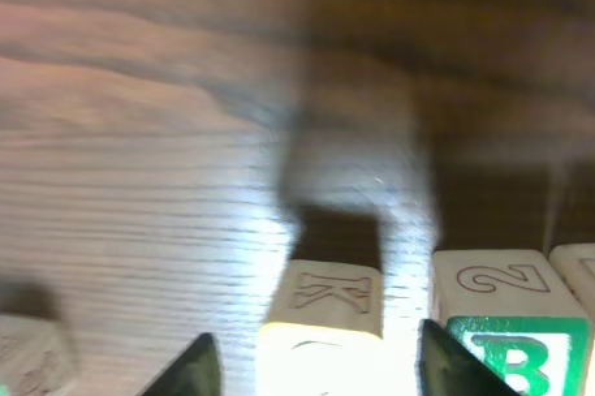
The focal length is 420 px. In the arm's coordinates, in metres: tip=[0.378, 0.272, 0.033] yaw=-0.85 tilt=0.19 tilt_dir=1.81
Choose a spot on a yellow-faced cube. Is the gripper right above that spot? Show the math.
Yellow-faced cube: at (318, 340)
Going straight down, the gripper lands at: (311, 344)
Gap right in the image ≈ 0.002 m
Gap up in the image ≈ 0.001 m
Image right, in the arm's axes = (cos(yaw), sin(yaw)) = (cos(-0.85), sin(-0.85)) = (0.660, -0.751)
Image up, in the arm's axes = (-sin(yaw), cos(yaw)) = (0.751, 0.660)
Move = gap right × image right + gap up × image up = 0.002 × (0.660, -0.751) + 0.001 × (0.751, 0.660) = (0.002, -0.001) m
Goal = tip + move = (0.378, 0.272) + (0.002, -0.001) = (0.380, 0.271) m
Length of the move = √(0.002² + (-0.001)²) = 0.002 m
Lined up (within 0.02 m)? 0.002 < 0.02, so yes
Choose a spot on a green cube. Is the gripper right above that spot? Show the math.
Green cube: at (533, 348)
Going straight down, the gripper lands at: (311, 344)
Gap right in the image ≈ 0.049 m
Gap up in the image ≈ 0.005 m
Image right, in the arm's axes = (cos(yaw), sin(yaw)) = (cos(-0.85), sin(-0.85)) = (0.660, -0.751)
Image up, in the arm's axes = (-sin(yaw), cos(yaw)) = (0.751, 0.660)
Move = gap right × image right + gap up × image up = 0.049 × (0.660, -0.751) + 0.005 × (0.751, 0.660) = (0.036, -0.033) m
Goal = tip + move = (0.378, 0.272) + (0.036, -0.033) = (0.414, 0.239) m
Length of the move = √(0.036² + (-0.033)²) = 0.049 m
Lined up (within 0.02 m)? 0.049 ≥ 0.02, so no
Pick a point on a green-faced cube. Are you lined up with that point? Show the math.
Green-faced cube: at (509, 309)
Going straight down, the gripper lands at: (311, 344)
Gap right in the image ≈ 0.044 m
Gap up in the image ≈ 0.012 m
Image right, in the arm's axes = (cos(yaw), sin(yaw)) = (cos(-0.85), sin(-0.85)) = (0.660, -0.751)
Image up, in the arm's axes = (-sin(yaw), cos(yaw)) = (0.751, 0.660)
Move = gap right × image right + gap up × image up = 0.044 × (0.660, -0.751) + 0.012 × (0.751, 0.660) = (0.038, -0.025) m
Goal = tip + move = (0.378, 0.272) + (0.038, -0.025) = (0.416, 0.247) m
Length of the move = √(0.038² + (-0.025)²) = 0.045 m
Lined up (within 0.02 m)? 0.045 ≥ 0.02, so no
